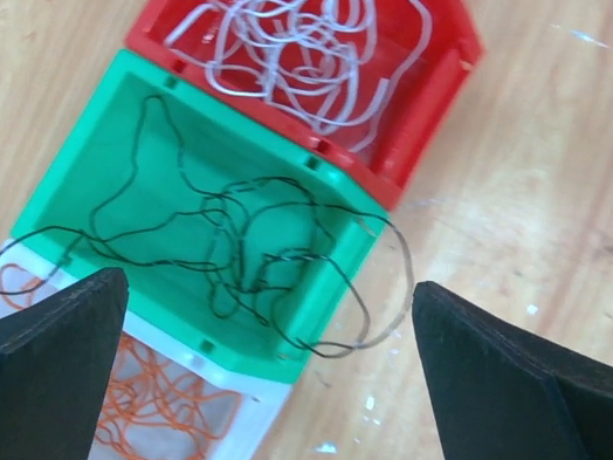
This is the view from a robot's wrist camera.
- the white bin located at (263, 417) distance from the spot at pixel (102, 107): 203 mm.
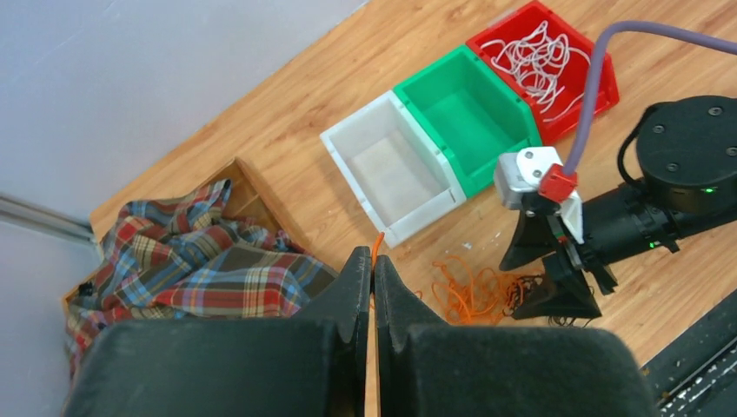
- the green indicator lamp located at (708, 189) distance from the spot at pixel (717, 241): 304 mm.
